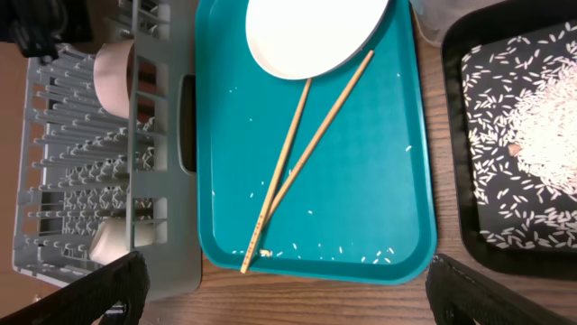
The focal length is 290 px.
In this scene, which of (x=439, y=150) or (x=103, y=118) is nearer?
(x=439, y=150)

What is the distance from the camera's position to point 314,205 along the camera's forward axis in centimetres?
31.9

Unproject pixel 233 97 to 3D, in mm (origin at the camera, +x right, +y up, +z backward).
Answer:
(-72, 88, -404)

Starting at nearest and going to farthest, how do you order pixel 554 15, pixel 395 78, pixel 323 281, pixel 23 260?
pixel 554 15, pixel 395 78, pixel 323 281, pixel 23 260

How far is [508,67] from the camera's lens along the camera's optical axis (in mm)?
229

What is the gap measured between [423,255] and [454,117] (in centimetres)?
11.6

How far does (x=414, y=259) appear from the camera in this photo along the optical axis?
251 millimetres

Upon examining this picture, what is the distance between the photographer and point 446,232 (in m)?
0.245

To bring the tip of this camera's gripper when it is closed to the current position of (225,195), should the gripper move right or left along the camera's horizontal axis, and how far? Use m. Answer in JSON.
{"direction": "left", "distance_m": 0.082}

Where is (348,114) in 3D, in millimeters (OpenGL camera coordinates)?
(65, 49, -304)

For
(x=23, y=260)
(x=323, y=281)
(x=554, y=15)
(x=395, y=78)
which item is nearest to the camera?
(x=554, y=15)

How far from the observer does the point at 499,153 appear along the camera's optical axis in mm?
228

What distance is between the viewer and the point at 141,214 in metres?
0.368

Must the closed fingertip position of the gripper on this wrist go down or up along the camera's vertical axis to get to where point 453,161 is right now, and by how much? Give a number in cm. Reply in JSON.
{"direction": "up", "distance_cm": 3.5}

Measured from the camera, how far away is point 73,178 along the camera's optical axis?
0.622 m

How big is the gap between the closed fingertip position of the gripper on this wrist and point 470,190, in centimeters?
20.3

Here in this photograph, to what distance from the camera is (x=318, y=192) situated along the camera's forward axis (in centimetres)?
31.7

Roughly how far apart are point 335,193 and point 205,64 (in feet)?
0.929

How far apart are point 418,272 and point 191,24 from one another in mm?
450

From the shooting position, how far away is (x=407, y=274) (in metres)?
0.246

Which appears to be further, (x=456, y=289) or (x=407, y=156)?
(x=407, y=156)

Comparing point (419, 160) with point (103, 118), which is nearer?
point (419, 160)

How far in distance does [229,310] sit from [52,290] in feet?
2.114

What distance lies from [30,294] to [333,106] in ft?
3.091

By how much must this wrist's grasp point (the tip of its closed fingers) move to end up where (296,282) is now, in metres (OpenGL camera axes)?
(0.011, -0.100, -0.232)

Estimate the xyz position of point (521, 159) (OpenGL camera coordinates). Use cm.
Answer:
(17.8, 0.1, -22.0)
